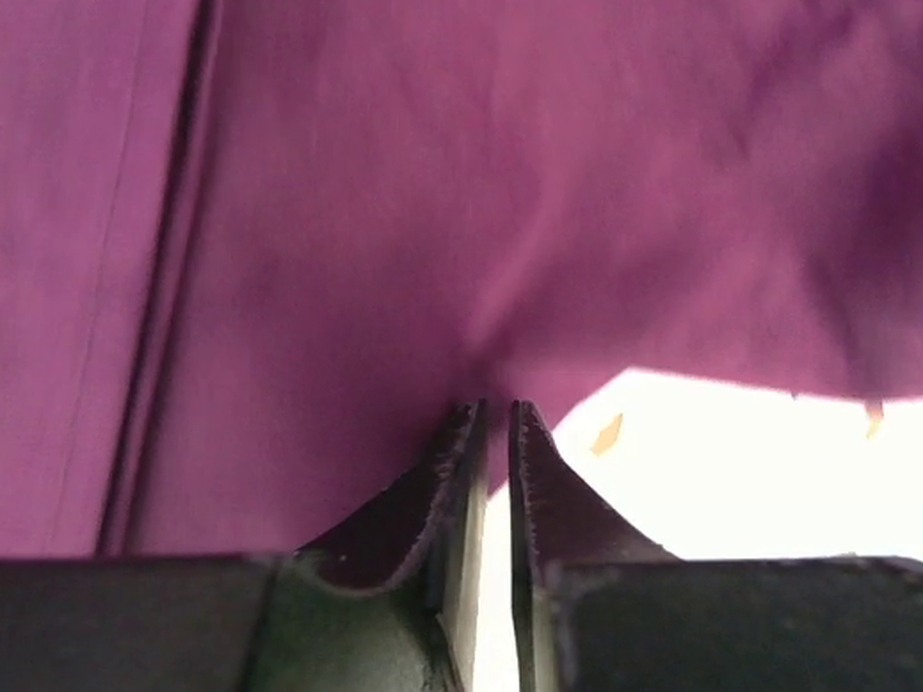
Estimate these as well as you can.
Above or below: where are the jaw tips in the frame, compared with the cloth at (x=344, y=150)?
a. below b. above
a.
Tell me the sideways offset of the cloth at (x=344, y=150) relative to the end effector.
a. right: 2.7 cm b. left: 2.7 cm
b.
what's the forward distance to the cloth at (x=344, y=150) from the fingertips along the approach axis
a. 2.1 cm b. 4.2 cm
a.
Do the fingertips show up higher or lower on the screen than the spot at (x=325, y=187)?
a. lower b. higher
a.
